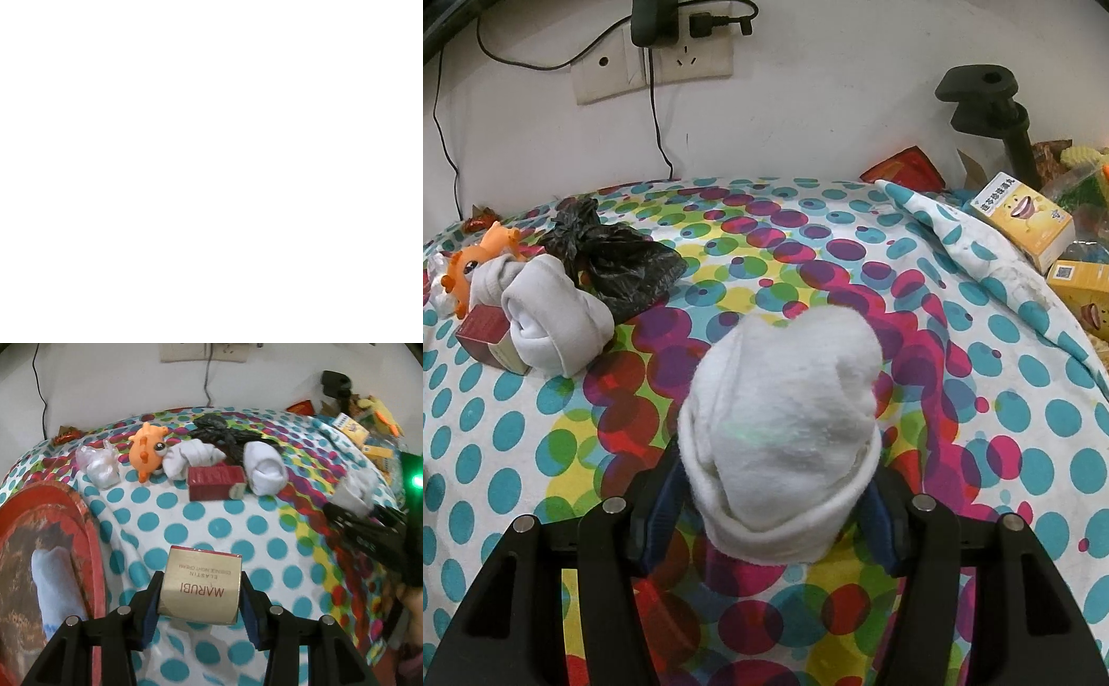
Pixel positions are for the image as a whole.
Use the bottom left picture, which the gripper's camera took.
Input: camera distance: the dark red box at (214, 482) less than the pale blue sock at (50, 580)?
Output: Nope.
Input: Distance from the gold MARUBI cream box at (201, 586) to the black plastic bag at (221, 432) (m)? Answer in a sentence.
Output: The distance of the black plastic bag at (221, 432) from the gold MARUBI cream box at (201, 586) is about 0.211 m.
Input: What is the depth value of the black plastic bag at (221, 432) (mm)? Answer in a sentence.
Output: Along the camera's viewing axis, the black plastic bag at (221, 432) is 236 mm out.
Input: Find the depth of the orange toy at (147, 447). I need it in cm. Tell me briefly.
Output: The orange toy at (147, 447) sits 18.6 cm from the camera.
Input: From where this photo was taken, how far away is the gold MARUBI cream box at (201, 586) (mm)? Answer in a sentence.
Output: The gold MARUBI cream box at (201, 586) appears at a camera distance of 92 mm.
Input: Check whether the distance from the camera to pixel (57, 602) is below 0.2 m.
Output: Yep.
